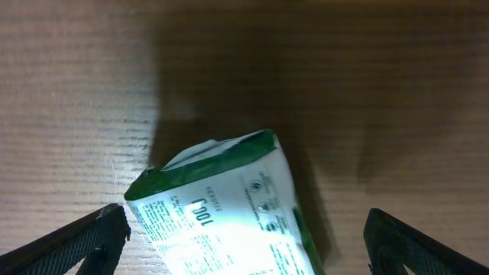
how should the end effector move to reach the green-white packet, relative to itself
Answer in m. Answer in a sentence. The TCP reaches the green-white packet after a tool-frame translation of 0.009 m to the left, 0.018 m up and 0.008 m back.
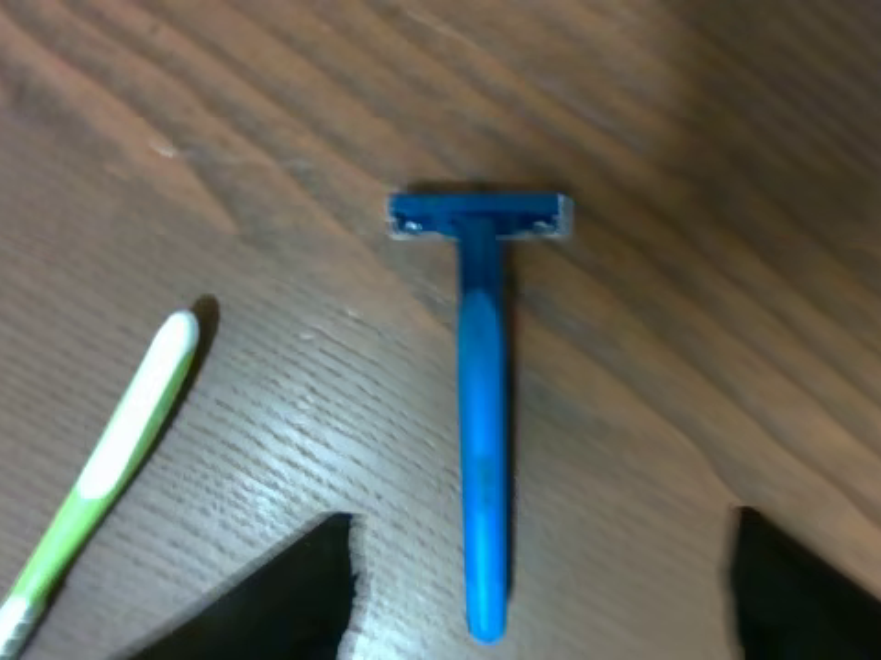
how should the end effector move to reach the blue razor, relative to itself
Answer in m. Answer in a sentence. The TCP reaches the blue razor after a tool-frame translation of 0.011 m to the left, 0.033 m up and 0.070 m forward.
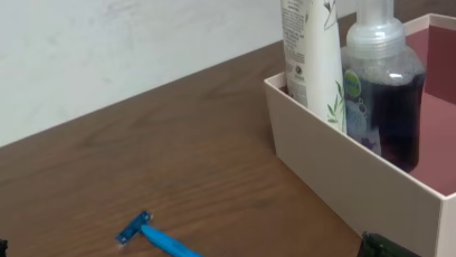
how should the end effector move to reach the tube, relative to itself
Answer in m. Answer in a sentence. The TCP reaches the tube after a tool-frame translation of 0.111 m to the right, 0.004 m up and 0.220 m forward.
